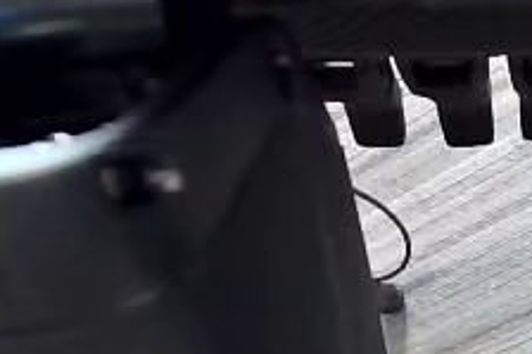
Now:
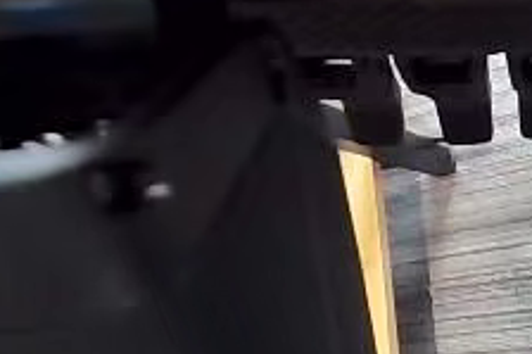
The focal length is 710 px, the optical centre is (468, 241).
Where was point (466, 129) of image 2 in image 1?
on the gripper
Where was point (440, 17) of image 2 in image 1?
on the gripper
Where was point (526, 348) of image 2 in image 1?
out of view
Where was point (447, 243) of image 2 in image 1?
out of view
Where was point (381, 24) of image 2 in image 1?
on the gripper
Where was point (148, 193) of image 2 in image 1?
on the gripper
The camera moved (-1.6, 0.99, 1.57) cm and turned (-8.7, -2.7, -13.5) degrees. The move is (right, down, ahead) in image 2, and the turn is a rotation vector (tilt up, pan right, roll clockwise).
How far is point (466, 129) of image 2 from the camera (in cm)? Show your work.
Match in image 1: it moves with the camera, so can't triangulate
Estimated depth ≈ 11.4 cm
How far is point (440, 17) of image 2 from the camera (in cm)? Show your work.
Match in image 1: it moves with the camera, so can't triangulate
Estimated depth ≈ 6.0 cm
